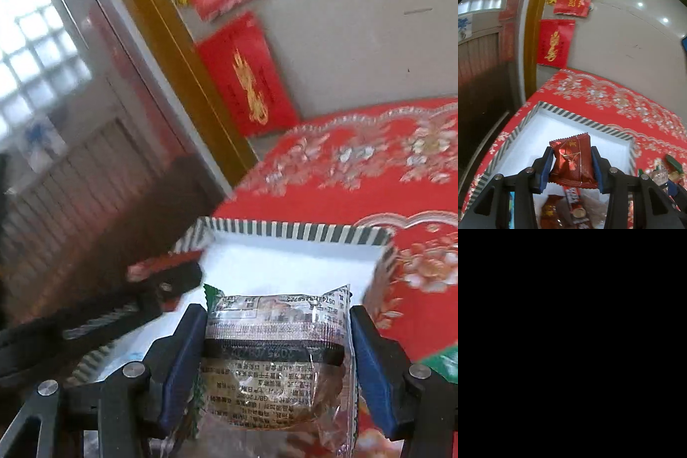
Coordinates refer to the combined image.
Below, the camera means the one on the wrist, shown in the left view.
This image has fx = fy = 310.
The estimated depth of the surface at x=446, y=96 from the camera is 37.5 centimeters.
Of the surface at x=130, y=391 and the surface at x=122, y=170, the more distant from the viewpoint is the surface at x=122, y=170.
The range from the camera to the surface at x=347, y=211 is 29.4 centimeters.
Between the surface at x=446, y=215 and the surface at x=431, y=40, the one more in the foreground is the surface at x=446, y=215.
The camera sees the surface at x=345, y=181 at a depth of 33.5 centimeters.
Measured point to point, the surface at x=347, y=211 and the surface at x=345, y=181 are 5.7 centimeters apart.
